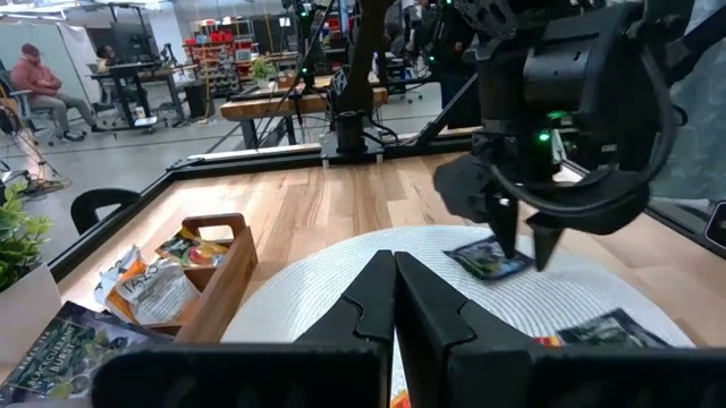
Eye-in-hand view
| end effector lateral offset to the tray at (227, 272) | Left: 13.9 centimeters |
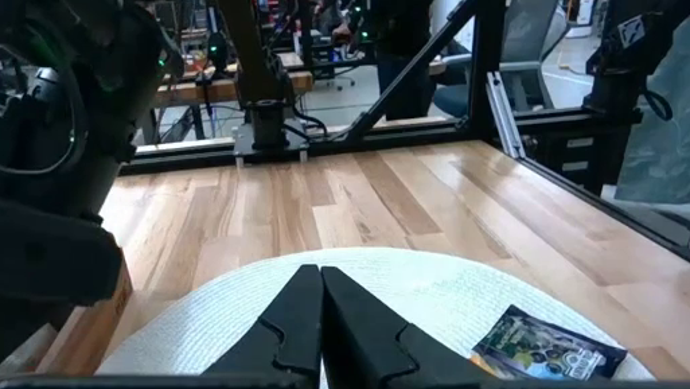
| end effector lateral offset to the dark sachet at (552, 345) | Right: 17.3 centimeters |
